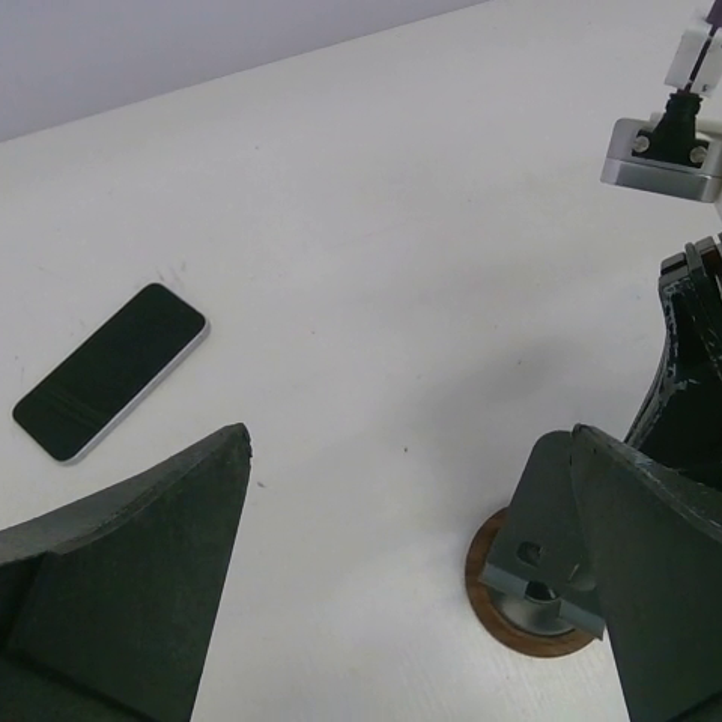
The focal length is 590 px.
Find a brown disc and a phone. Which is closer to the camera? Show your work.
Brown disc: pixel (524, 643), depth ~ 35.3 cm
Phone: pixel (97, 387), depth ~ 43.5 cm
Compare the depths: 35.3 < 43.5
Closer: brown disc
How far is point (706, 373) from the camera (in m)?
0.217
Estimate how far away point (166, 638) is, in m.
0.101
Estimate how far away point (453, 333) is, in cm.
45.4
